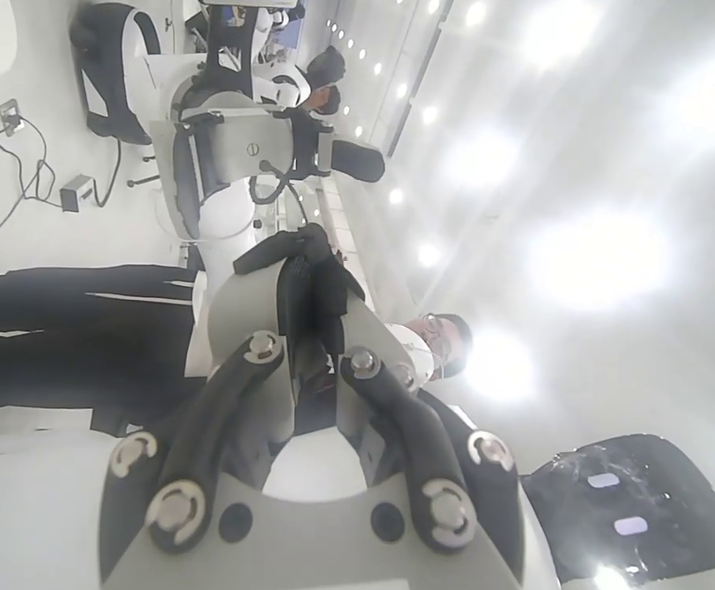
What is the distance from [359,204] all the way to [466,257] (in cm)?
257.8

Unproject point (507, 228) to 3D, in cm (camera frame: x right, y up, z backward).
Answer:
(182.5, 85.8, -455.9)

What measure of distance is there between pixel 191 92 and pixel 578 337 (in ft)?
14.39

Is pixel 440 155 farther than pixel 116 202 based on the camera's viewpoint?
Yes

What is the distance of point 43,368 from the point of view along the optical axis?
2.335ft

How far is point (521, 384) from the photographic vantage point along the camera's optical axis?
441.1 centimetres

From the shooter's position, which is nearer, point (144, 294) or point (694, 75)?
point (144, 294)

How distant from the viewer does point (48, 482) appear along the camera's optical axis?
0.991 ft

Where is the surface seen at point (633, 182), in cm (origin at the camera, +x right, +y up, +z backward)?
(254.9, 108.0, -353.8)

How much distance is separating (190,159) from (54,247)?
216.6 cm

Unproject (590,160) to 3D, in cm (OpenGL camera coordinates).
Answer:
(237.8, 141.3, -384.4)

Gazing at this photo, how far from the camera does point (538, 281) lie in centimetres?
426.0

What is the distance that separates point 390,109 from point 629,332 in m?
4.90

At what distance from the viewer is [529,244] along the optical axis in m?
4.34

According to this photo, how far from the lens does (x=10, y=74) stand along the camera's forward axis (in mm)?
1213

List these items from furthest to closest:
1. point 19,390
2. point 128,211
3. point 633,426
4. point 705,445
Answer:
point 633,426 → point 705,445 → point 128,211 → point 19,390

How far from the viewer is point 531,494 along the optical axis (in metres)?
0.55

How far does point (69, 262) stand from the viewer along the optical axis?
6.183ft

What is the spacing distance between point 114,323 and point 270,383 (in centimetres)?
89.5

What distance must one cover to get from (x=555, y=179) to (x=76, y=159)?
4472 mm

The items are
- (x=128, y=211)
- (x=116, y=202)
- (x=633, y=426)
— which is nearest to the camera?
(x=116, y=202)

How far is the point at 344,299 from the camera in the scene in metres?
0.12

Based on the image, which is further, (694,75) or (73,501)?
(694,75)
